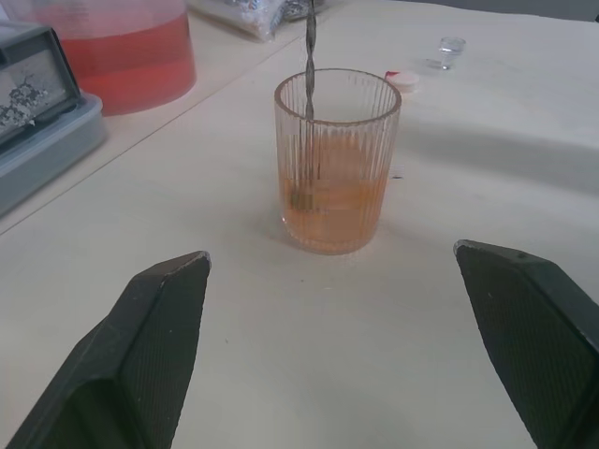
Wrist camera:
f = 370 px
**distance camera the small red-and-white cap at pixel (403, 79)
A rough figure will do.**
40 cm

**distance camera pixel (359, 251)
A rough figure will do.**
23 cm

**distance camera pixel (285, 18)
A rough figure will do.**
57 cm

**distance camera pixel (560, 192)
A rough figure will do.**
27 cm

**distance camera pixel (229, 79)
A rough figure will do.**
43 cm

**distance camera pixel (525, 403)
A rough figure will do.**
7 cm

